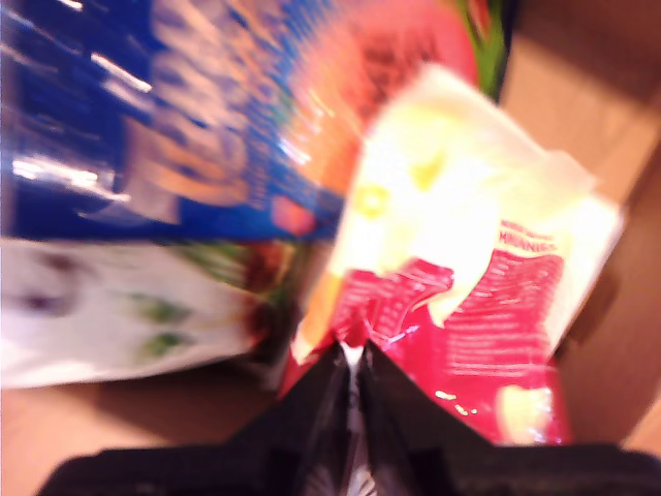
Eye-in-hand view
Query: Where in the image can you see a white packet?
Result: [125, 311]
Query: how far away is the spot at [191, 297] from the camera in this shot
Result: 6.0 in
